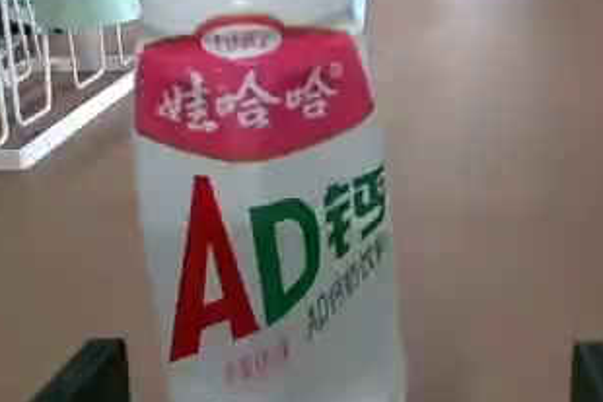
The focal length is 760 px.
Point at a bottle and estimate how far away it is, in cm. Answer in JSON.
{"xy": [257, 127], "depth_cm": 15.3}
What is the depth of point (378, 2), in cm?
94.3
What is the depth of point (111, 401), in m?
0.133
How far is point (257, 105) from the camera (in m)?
0.152
